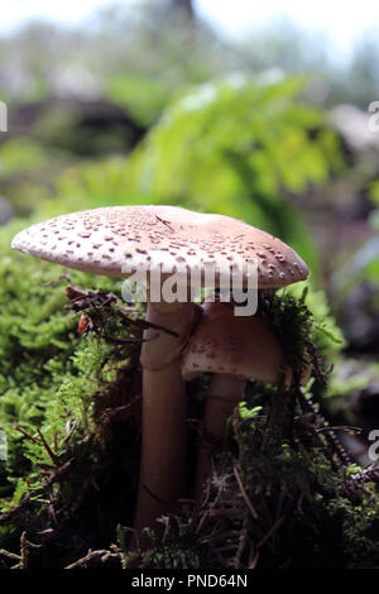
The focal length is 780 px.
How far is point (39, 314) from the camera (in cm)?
37.8
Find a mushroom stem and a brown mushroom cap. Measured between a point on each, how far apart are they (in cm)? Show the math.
Mushroom stem: pixel (162, 413), depth ~ 30.0 cm
Brown mushroom cap: pixel (158, 243), depth ~ 24.8 cm
Gap across the image ~ 6.2 cm
Depth gap = 30.0 - 24.8 = 5.2 cm
Distance = sqrt(gap across the image**2 + depth gap**2) = sqrt(6.2**2 + 5.2**2) = 8.1 cm
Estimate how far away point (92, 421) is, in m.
0.304
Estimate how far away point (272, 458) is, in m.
0.258
